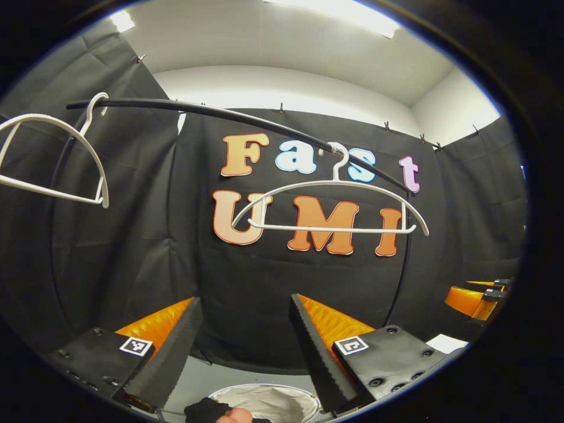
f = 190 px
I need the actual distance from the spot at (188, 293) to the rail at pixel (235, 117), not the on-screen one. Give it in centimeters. Approximately 107 centimeters.
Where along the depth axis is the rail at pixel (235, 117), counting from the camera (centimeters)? That's 27 centimeters.
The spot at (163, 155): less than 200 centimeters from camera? Yes
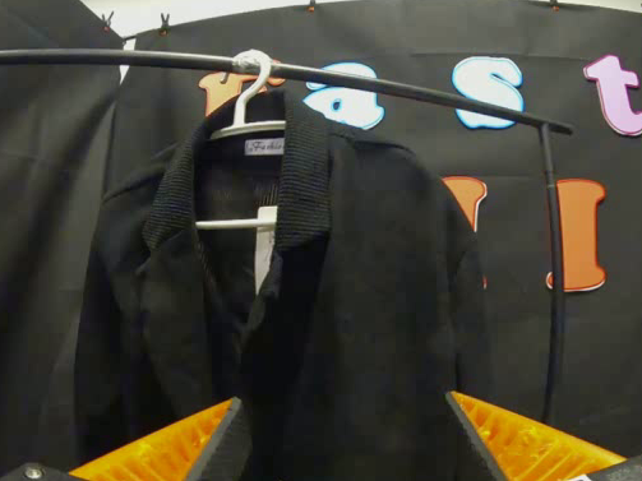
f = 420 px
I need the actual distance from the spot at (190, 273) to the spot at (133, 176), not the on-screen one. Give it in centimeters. Approximately 15 centimeters.
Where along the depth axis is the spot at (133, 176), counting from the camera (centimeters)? That's 38 centimeters.
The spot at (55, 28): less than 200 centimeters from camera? Yes
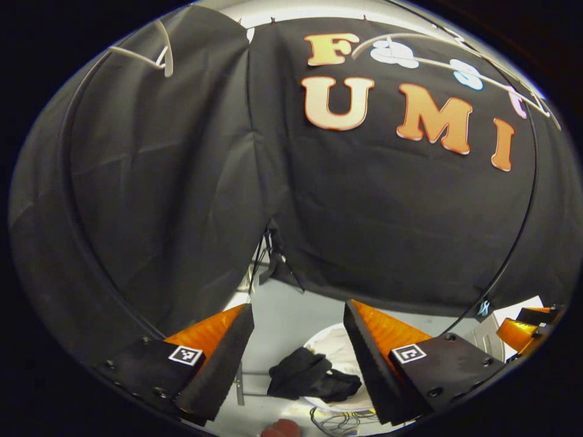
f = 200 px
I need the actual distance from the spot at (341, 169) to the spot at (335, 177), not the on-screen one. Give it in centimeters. Approximately 5 centimeters.
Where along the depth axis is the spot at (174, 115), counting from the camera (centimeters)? That's 48 centimeters.
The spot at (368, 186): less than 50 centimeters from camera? No
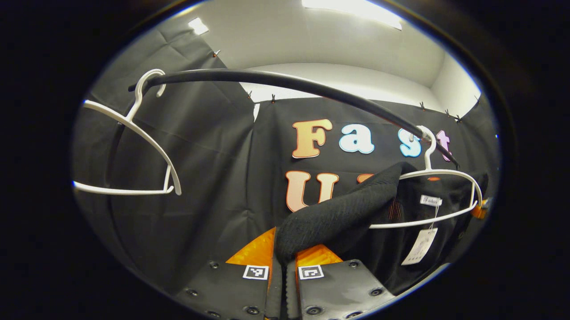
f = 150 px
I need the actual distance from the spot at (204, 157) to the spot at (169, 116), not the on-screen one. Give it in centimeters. Approximately 30 centimeters.
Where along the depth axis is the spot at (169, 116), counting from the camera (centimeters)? That's 41 centimeters.
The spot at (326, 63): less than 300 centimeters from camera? Yes
